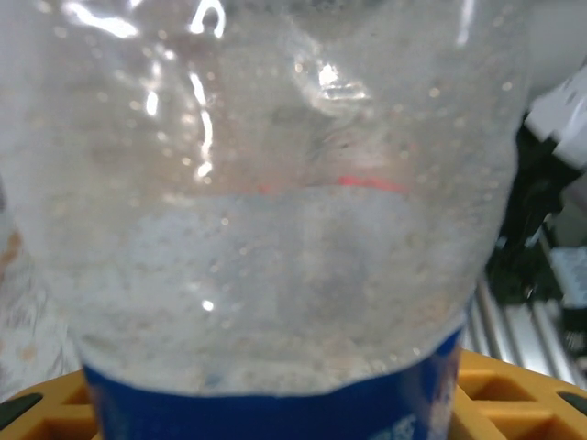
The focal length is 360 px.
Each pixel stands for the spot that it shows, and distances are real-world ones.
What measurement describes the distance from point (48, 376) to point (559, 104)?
601 mm

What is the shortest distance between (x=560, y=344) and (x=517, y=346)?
0.04 m

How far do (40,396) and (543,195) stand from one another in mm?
415

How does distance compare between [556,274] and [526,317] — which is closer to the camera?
[526,317]

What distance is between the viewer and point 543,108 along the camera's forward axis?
1.113 ft

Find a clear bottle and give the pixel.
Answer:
(275, 229)

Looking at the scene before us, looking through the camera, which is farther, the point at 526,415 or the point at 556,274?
the point at 556,274

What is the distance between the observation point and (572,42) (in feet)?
1.95

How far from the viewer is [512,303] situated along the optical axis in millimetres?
391

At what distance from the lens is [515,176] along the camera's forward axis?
0.35 meters

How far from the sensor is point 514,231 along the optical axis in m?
0.41

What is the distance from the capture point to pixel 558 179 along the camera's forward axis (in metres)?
0.34

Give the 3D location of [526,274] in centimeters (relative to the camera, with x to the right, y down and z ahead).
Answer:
(27.0, 6.2, 40.6)

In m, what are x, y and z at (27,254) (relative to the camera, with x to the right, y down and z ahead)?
(-0.389, 0.051, 0.532)

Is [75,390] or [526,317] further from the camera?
[526,317]

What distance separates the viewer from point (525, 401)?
61 millimetres

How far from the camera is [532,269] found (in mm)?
411

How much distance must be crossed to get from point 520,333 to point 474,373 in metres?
0.37
